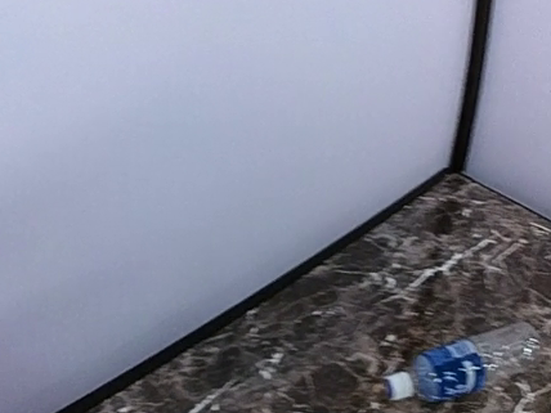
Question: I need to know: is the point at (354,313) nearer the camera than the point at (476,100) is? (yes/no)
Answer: Yes

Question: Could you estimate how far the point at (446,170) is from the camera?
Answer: 95.2 cm from the camera.

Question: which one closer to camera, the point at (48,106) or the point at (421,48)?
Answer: The point at (48,106) is the nearer one.

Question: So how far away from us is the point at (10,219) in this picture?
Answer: Close to 36.6 cm.

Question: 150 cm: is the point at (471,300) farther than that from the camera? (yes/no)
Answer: No

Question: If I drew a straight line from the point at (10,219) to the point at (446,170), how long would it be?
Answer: Somewhere around 86.9 cm.

